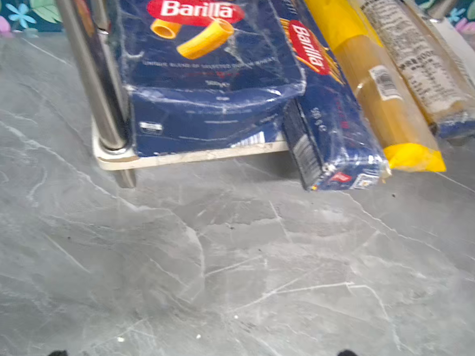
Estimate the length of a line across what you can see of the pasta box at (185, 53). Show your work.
Physical size ≈ 14.1 cm
Edge pixels: (118, 63), (287, 40)
Apparent size = sqrt((287 - 118)^2 + (63 - 40)^2) = 171 px
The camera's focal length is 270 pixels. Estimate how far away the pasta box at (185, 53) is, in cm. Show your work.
Depth = focal length * physical size / apparent size = 270 * 14.1 / 171 = 22.3 cm
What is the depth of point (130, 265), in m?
0.273
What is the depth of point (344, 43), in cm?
28.8
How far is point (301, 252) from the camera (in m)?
0.295
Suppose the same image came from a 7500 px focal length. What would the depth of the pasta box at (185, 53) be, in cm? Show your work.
Depth = focal length * physical size / apparent size = 7500 * 14.1 / 171 = 618.4 cm
